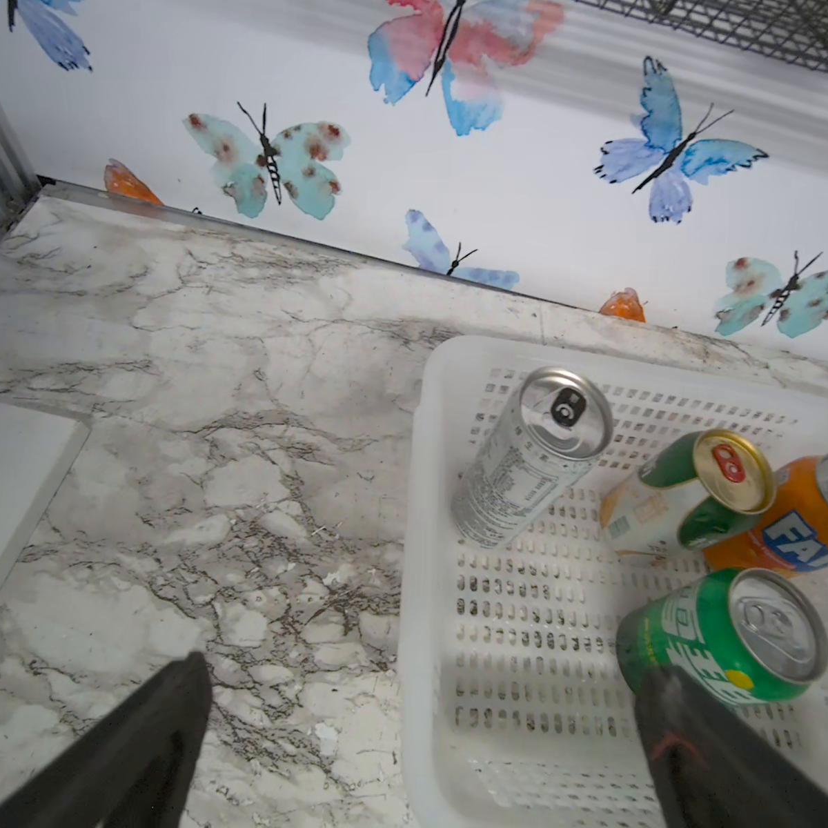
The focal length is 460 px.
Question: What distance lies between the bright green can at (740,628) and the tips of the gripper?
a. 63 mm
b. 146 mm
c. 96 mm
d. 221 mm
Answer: d.

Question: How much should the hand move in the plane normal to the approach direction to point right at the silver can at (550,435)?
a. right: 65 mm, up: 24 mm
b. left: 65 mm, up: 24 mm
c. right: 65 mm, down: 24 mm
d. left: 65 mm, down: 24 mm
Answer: c.

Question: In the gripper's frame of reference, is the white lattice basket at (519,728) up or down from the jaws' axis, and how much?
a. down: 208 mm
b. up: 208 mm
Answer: a.

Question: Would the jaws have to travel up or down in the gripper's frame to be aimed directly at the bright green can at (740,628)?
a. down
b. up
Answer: a.

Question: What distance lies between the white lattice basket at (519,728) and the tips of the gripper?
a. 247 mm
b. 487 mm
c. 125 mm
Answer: a.

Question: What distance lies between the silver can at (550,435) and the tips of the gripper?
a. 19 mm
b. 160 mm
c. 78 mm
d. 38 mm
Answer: b.

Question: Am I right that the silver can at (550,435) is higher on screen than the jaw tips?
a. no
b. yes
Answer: b.

